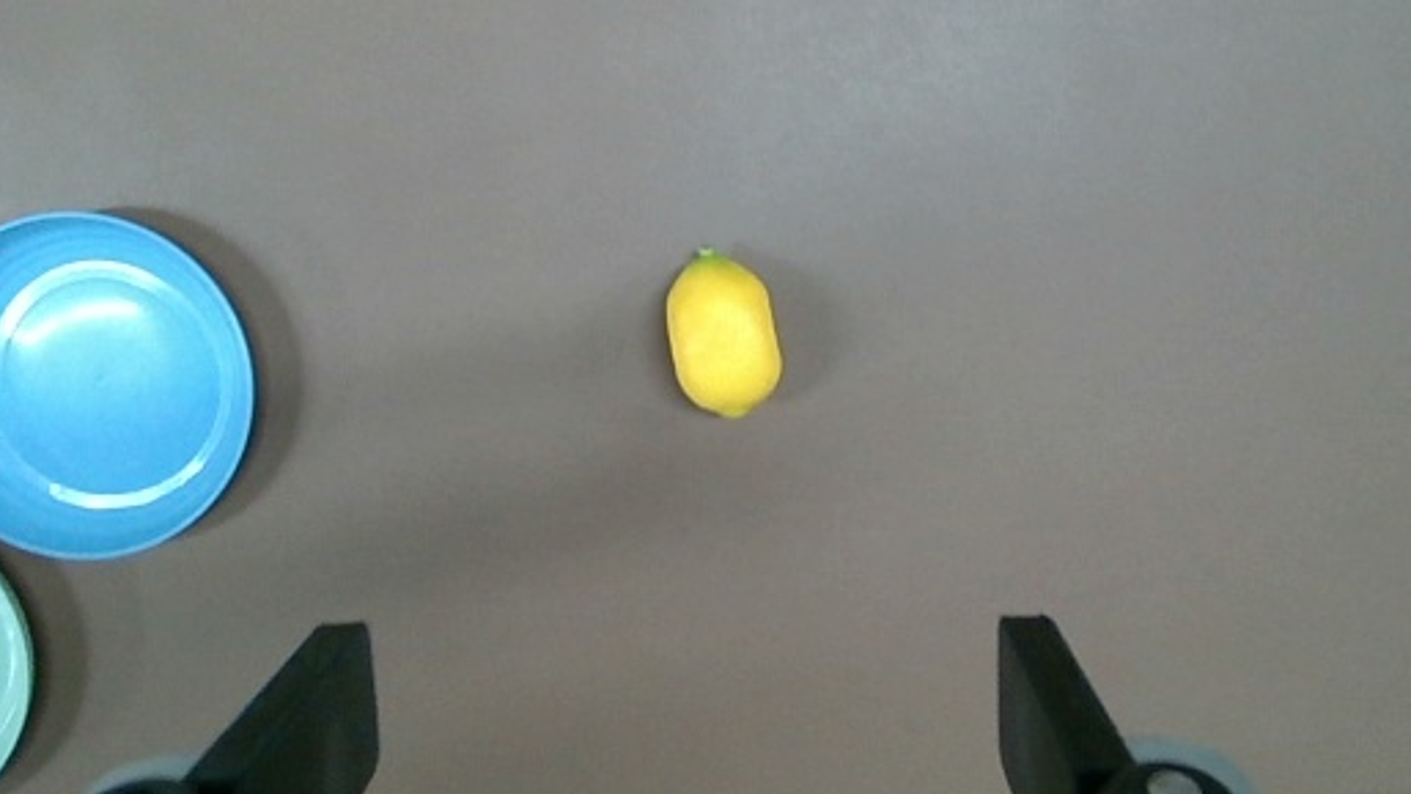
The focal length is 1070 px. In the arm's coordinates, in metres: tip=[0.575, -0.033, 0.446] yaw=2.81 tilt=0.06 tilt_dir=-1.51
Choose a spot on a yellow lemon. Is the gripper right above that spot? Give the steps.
Yellow lemon: at (723, 336)
Going straight down, the gripper lands at: (748, 313)
Error right in the picture ≈ -0.013 m
Error up in the picture ≈ -0.012 m
Picture right, in the arm's axes = (cos(yaw), sin(yaw)) = (cos(2.81), sin(2.81)) = (-0.946, 0.326)
Picture up, in the arm's axes = (-sin(yaw), cos(yaw)) = (-0.326, -0.946)
Move = error right · picture right + error up · picture up = -0.013 · (-0.946, 0.326) + (-0.012) · (-0.326, -0.946) = (0.016, 0.007) m
Goal = tip + move = (0.575, -0.033) + (0.016, 0.007) = (0.591, -0.026) m
Length of the move = √(0.016² + 0.007²) = 0.017 m
Lined up (within 0.02 m)? 0.017 < 0.02, so yes
